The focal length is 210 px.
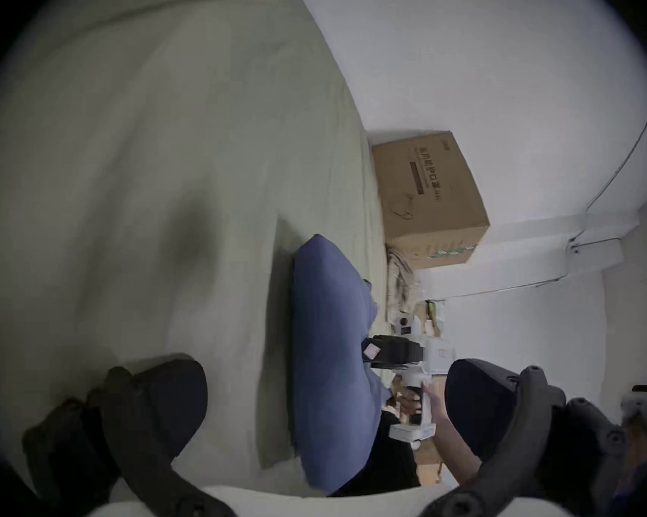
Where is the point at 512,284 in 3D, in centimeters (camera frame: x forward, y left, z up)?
(239.9, -286.4, -38.6)

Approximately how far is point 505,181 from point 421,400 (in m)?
1.728

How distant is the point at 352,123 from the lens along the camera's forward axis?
1.928 feet

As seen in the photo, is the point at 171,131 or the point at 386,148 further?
the point at 386,148

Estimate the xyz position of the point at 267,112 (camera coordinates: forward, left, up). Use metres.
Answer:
(0.144, 0.045, 0.119)

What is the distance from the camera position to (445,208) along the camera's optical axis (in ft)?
2.744

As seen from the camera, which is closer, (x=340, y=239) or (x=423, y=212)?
(x=340, y=239)

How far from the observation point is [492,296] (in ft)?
8.545

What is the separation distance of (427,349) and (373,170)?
0.832m

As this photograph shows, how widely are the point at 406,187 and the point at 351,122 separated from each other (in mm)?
489

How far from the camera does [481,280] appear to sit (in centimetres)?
261.5

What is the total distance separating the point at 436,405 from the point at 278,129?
0.469 metres

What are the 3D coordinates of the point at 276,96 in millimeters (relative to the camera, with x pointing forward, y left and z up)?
(157, 44, 149)

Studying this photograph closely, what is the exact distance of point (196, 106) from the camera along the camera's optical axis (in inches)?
3.14

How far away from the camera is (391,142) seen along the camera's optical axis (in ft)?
3.500

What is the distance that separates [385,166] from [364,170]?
50.8 cm

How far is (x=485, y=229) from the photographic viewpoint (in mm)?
770

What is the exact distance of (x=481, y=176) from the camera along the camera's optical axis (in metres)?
1.214

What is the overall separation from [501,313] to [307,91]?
12.131 feet

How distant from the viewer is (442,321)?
279.9cm

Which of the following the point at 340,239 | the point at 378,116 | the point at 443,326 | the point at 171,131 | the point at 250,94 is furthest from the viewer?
the point at 443,326

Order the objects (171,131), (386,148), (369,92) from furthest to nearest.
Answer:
(386,148), (369,92), (171,131)

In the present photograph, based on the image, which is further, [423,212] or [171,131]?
[423,212]
